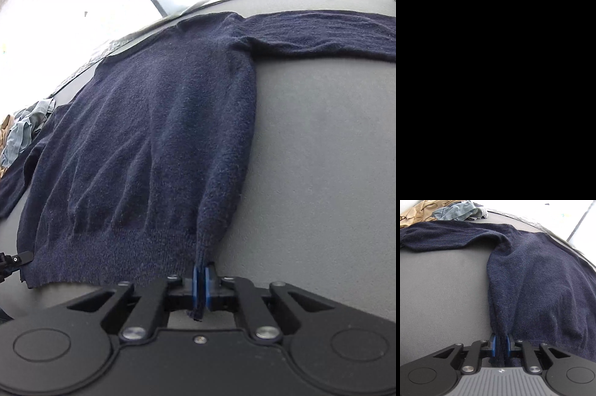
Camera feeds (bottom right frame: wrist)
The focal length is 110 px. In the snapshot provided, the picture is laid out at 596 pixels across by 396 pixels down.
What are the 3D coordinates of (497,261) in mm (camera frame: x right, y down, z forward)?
(-3, -72, 219)

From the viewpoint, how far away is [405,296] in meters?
0.187

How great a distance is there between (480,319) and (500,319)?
0.056m

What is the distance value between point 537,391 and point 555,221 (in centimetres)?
70.8

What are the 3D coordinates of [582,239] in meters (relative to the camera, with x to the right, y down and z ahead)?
(0.489, -0.365, 0.460)

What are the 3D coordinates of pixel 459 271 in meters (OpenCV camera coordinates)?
(-0.087, -0.061, 0.243)

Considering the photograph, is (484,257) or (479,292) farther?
(484,257)

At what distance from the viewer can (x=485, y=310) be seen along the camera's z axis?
198 mm

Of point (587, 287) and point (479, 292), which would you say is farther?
point (587, 287)

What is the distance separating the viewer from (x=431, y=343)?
0.489 feet

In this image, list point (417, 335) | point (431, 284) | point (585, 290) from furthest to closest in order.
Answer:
1. point (585, 290)
2. point (431, 284)
3. point (417, 335)

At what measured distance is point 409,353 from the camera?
12.9cm

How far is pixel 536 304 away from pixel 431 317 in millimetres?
181

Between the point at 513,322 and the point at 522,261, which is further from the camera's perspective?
the point at 522,261

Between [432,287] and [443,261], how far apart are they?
0.085 metres

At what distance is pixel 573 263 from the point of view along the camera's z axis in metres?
0.358

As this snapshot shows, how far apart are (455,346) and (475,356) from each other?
24 millimetres

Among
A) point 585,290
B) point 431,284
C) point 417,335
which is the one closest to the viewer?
point 417,335

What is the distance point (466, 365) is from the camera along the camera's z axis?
5.8 centimetres

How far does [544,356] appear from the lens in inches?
2.82

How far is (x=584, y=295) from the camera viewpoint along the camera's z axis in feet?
0.840

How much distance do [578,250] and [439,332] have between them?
0.752 meters

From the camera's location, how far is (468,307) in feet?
0.646
